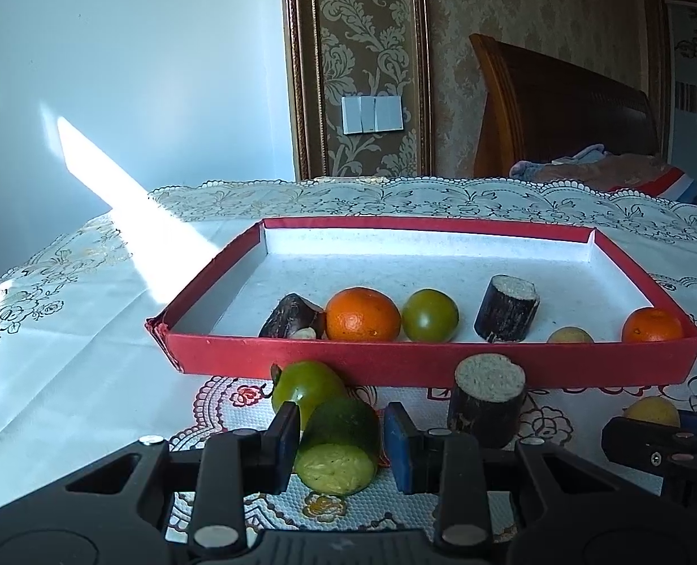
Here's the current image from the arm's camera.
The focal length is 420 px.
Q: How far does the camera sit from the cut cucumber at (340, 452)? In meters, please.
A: I'd estimate 0.147 meters.
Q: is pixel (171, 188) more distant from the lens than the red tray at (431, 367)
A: Yes
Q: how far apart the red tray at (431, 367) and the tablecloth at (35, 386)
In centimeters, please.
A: 24.9 centimeters
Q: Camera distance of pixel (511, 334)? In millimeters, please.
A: Roughly 237 millimeters.
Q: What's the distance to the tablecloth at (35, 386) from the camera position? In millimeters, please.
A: Around 216 millimeters.
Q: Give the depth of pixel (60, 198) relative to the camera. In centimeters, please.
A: That's 70.2 centimeters.
